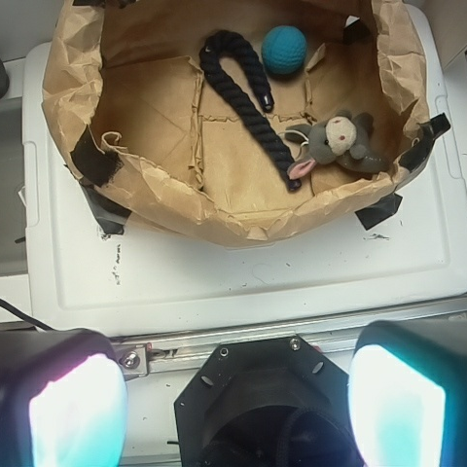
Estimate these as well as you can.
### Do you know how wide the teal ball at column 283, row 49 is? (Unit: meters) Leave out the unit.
0.038

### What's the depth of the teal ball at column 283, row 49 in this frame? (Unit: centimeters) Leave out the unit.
27.1

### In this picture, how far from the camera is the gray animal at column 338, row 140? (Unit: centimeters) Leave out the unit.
25.2

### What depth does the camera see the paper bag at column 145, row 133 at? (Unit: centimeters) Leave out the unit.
29.3

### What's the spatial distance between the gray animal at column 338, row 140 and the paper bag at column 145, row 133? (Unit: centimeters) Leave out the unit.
16.9

